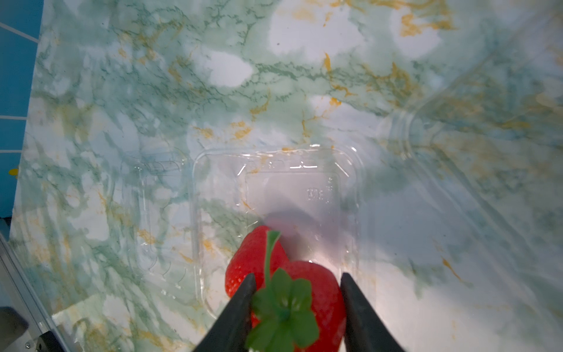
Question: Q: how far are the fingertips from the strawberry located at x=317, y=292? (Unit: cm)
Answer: Approximately 2.2 cm.

